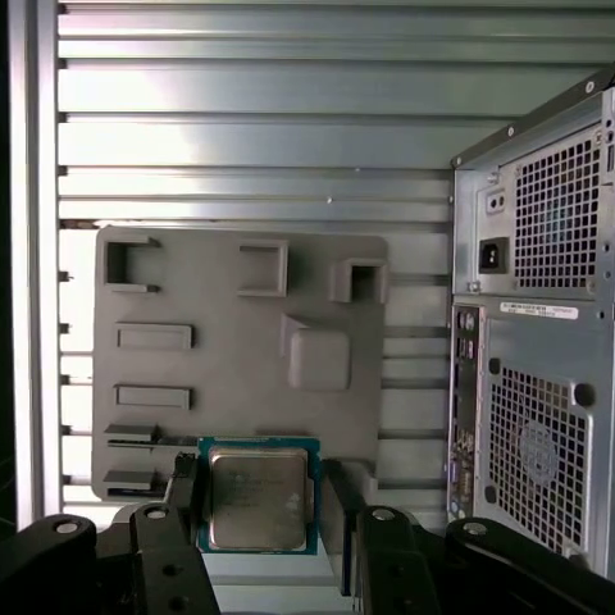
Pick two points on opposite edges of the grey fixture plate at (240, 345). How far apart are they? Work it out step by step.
Actual size ≈ 21.8 cm
Edge pixels: (93, 362), (382, 368)
Size in the image = √((382 − 93)² + (368 − 362)²) = 289 px
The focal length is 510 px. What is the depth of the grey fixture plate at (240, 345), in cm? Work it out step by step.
Depth = focal length × actual size ÷ size in the image = 510 × 21.8 ÷ 289 = 38.5 cm
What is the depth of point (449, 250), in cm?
38.2
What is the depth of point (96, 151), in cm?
38.3
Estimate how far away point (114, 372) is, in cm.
38.3
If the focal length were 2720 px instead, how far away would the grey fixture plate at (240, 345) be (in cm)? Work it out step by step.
Depth = focal length × actual size ÷ size in the image = 2720 × 21.8 ÷ 289 = 205.2 cm
